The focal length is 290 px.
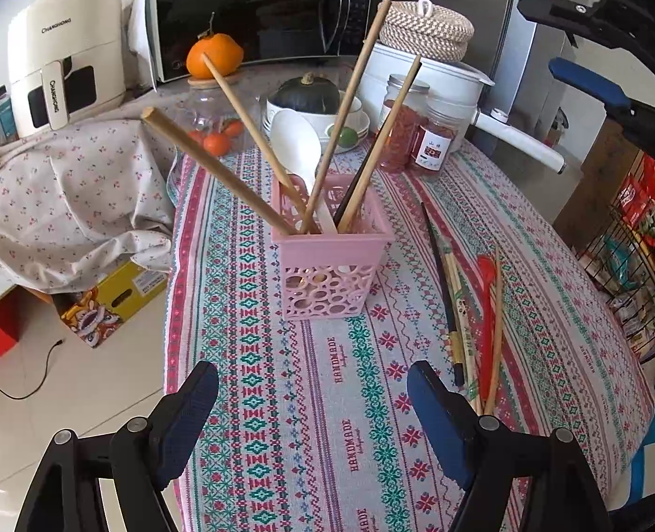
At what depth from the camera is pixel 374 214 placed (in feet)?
0.66

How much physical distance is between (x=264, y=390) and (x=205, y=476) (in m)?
0.08

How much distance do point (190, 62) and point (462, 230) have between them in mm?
439

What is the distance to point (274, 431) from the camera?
180 millimetres

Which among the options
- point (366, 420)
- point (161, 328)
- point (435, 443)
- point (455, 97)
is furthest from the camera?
point (161, 328)

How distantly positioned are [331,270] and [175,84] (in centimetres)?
46.4

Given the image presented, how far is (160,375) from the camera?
1.571 ft

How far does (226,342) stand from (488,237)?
35.3 centimetres

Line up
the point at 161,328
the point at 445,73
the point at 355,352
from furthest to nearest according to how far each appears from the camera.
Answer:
the point at 161,328 → the point at 445,73 → the point at 355,352

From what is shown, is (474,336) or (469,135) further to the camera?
(469,135)

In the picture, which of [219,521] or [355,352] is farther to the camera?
[355,352]

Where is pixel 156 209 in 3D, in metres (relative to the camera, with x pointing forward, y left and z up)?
(0.470, 0.321, 0.113)

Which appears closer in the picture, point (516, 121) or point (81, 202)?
point (81, 202)

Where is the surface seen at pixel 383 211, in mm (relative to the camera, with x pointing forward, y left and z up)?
(195, -39, 38)

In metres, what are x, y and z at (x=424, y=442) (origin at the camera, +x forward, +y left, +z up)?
(0.183, -0.077, -0.133)

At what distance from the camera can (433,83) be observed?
1.188 feet

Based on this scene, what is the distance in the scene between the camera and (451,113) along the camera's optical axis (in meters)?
0.34

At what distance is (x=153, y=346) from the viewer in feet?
1.68

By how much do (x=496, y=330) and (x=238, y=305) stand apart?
25.4 centimetres

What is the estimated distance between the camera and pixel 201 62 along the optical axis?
0.29m

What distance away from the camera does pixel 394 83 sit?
0.32 metres

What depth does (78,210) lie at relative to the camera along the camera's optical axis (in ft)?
1.15

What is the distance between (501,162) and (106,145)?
961 mm
